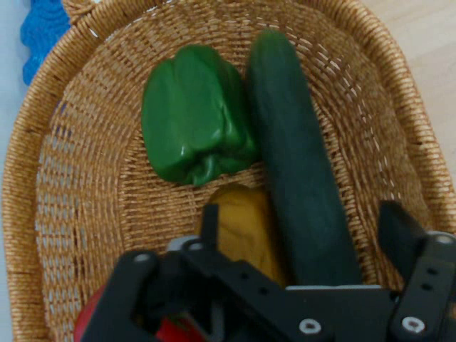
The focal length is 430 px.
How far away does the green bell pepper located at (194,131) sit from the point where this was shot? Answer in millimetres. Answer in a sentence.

The green bell pepper located at (194,131) has a depth from the camera of 268 mm.

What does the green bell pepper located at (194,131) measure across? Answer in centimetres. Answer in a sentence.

The real width of the green bell pepper located at (194,131) is roughly 7.3 cm.

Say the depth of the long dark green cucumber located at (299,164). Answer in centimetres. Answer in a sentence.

In camera coordinates, the long dark green cucumber located at (299,164) has a depth of 23.1 cm.

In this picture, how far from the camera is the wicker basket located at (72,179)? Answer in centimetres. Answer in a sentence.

The wicker basket located at (72,179) is at a depth of 32.2 cm.

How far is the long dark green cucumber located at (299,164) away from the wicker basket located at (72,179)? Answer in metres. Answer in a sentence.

Between the long dark green cucumber located at (299,164) and the wicker basket located at (72,179), the distance is 0.180 m.

